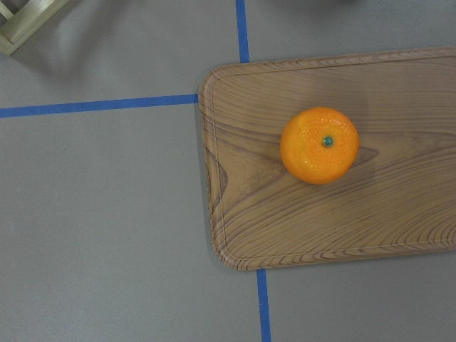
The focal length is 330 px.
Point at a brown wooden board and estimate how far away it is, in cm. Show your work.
Position in the image: (399, 206)
Opposite edges: (325, 58), (341, 261)
Size in the image = √((341 - 325)² + (261 - 58)²) = 204 px
True size ≈ 21.8 cm
Distance = focal length · true size / size in the image = 330 · 21.8 / 204 = 35.3 cm
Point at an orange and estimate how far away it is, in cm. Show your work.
Position in the image: (320, 146)
Opposite edges: (295, 177), (342, 114)
Size in the image = √((342 - 295)² + (177 - 114)²) = 79 px
True size ≈ 7.3 cm
Distance = focal length · true size / size in the image = 330 · 7.3 / 79 = 30.5 cm
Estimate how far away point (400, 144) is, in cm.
35.5
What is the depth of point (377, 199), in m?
0.354
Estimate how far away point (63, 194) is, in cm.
36.0
